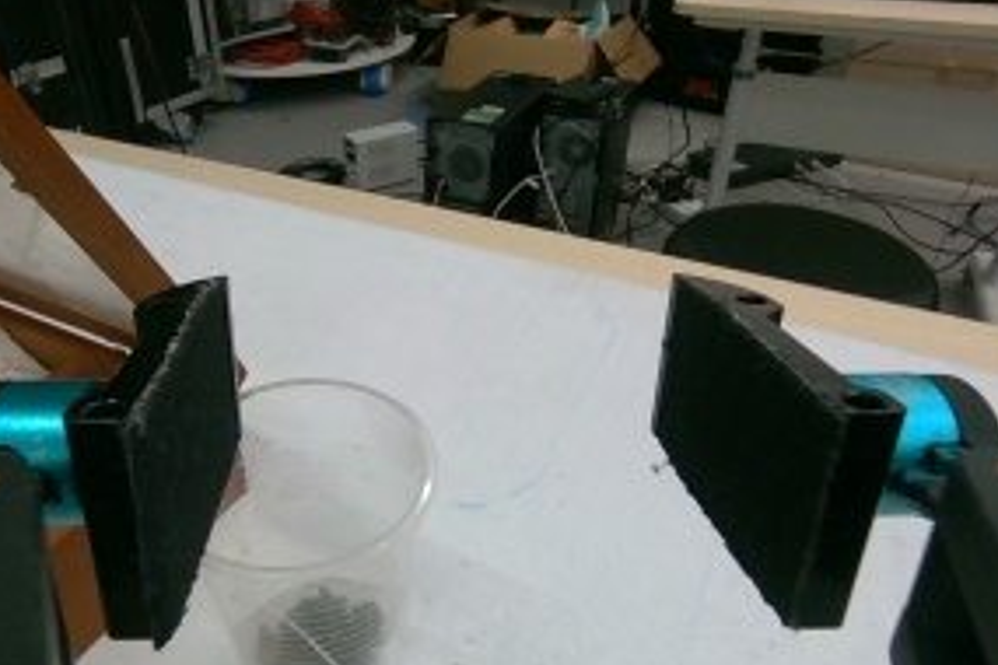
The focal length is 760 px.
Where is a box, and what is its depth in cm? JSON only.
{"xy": [527, 40], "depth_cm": 239.4}
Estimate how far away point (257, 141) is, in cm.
253.0
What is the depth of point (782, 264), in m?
0.918
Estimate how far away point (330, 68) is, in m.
2.784
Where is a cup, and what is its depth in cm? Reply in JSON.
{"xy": [334, 470], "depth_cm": 23.2}
